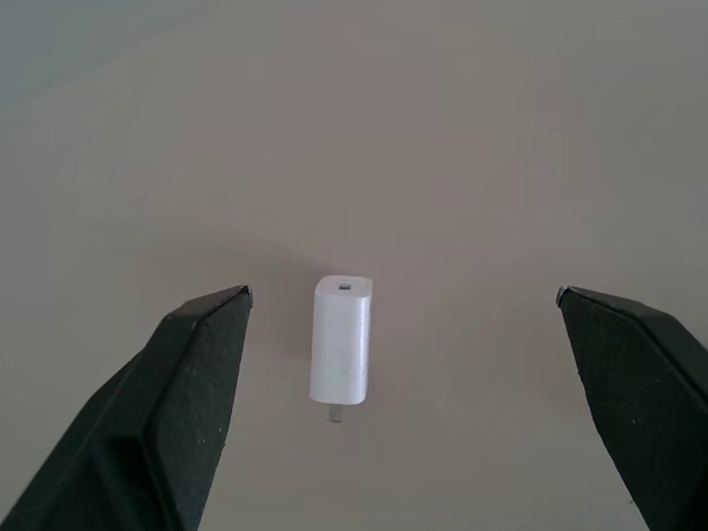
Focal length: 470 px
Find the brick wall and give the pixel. not visible
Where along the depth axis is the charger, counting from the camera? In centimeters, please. 18.2 cm
